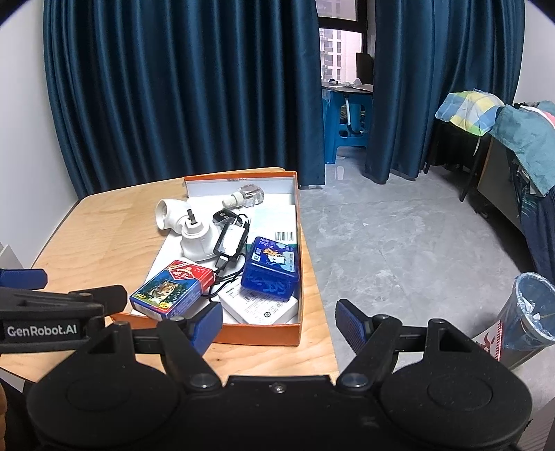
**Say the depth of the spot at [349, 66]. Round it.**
Its depth is about 225 cm.

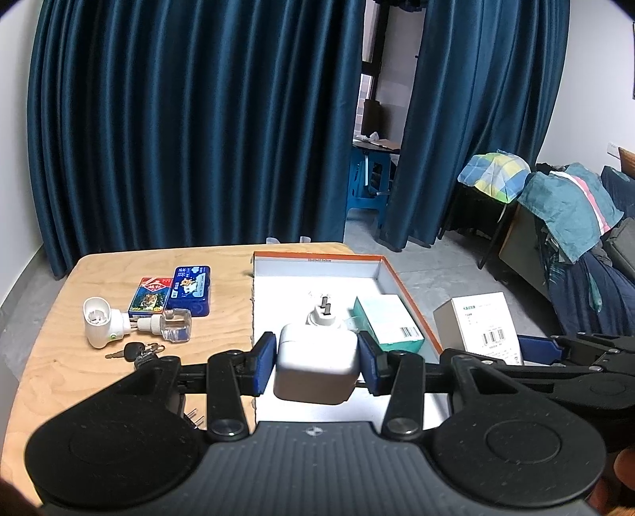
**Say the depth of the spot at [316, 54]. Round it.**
Its depth is about 83 cm.

